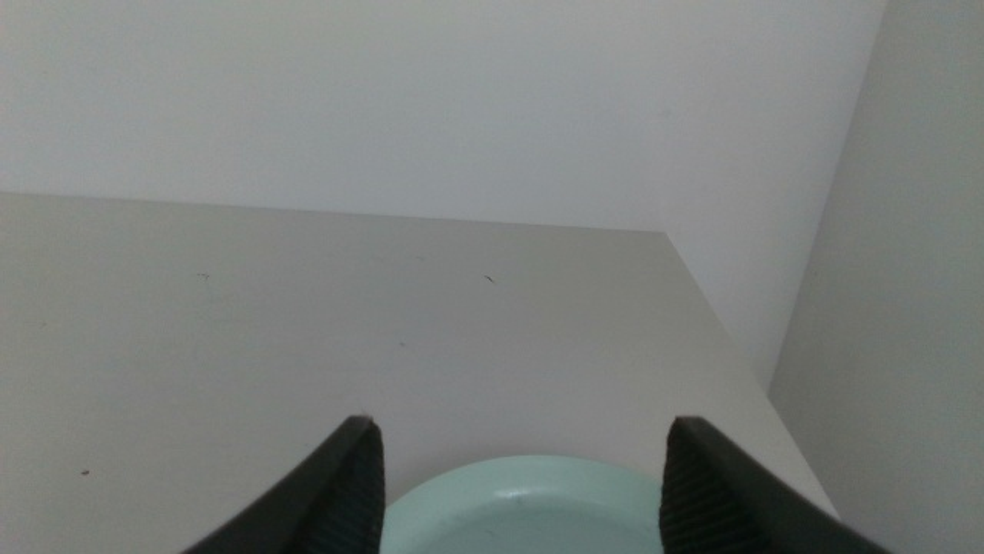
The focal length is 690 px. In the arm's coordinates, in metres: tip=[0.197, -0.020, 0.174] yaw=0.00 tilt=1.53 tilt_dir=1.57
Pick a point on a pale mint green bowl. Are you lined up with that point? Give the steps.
Pale mint green bowl: pixel (525, 505)
Spot straight below the gripper: below the image
Gap right in the image ≈ 0.015 m
Gap up in the image ≈ 0.166 m
Image right, in the arm's axes = (cos(yaw), sin(yaw)) = (cos(0.00), sin(0.00)) = (1.000, 0.000)
Image up, in the arm's axes = (-sin(yaw), cos(yaw)) = (0.000, 1.000)
Move = gap right × image right + gap up × image up = 0.015 × (1.000, 0.000) + 0.166 × (0.000, 1.000) = (0.015, 0.166) m
New position = tip + move = (0.197, -0.020) + (0.015, 0.166) = (0.212, 0.146) m
Distance to move = √(0.015² + 0.166²) = 0.167 m
Lined up (within 0.02 m)? 0.167 ≥ 0.02, so no
